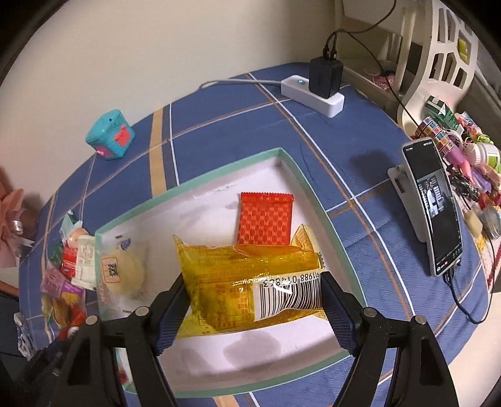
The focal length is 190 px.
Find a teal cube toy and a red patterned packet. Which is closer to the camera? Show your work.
Teal cube toy: at (110, 135), depth ≈ 26.5 cm
Red patterned packet: at (266, 218), depth ≈ 20.6 cm
Depths: 20.6 < 26.5
Closer: red patterned packet
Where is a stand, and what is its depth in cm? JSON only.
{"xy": [410, 204], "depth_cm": 19.0}
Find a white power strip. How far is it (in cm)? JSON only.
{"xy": [317, 103], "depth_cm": 26.4}
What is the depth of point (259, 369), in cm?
15.2
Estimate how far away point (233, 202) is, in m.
0.229
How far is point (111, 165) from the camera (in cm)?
31.2
